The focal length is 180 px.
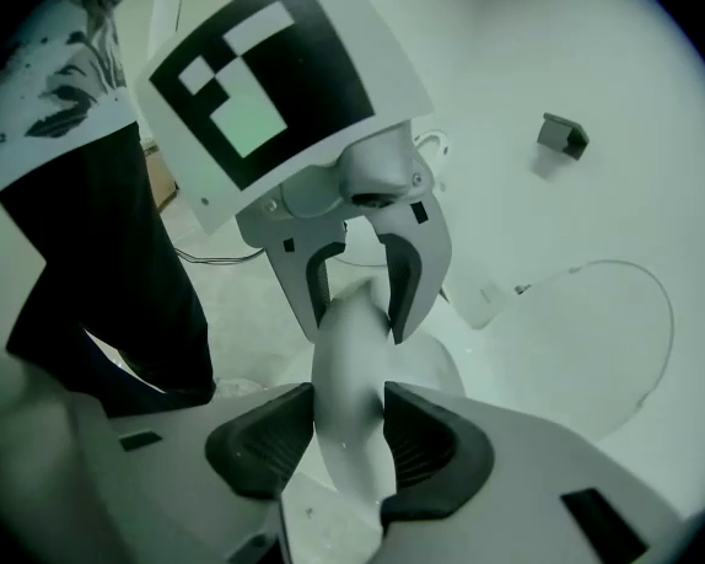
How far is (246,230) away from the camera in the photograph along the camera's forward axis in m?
0.11

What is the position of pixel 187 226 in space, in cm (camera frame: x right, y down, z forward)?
(-105.3, -36.7, 94.3)

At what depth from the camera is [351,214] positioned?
112 millimetres

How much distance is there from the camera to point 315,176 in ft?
0.30

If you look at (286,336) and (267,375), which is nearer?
(267,375)

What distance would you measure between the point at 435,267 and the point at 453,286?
99.9 cm

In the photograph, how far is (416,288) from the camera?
0.13 metres

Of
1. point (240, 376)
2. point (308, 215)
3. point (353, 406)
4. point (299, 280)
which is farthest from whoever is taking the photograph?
point (240, 376)

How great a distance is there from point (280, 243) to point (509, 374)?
0.53 metres

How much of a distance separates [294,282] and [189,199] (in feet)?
0.26

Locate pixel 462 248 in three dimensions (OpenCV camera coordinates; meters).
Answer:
(0.609, -0.190, 0.942)

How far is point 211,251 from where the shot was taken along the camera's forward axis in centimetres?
87.3

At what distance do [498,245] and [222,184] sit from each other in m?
0.98

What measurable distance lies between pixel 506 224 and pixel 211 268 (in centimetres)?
141.2

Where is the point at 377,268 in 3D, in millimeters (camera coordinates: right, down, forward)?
(153, -83, 1123)

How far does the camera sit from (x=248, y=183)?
0.223ft

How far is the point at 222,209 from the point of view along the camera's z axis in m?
0.07

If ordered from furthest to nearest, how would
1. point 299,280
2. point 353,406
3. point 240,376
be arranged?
1. point 240,376
2. point 299,280
3. point 353,406

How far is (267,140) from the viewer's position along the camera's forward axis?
59 mm

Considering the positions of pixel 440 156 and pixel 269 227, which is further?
pixel 440 156

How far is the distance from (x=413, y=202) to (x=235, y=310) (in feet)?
2.72

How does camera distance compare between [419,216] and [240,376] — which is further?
[240,376]

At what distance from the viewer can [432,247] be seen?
12.2 cm
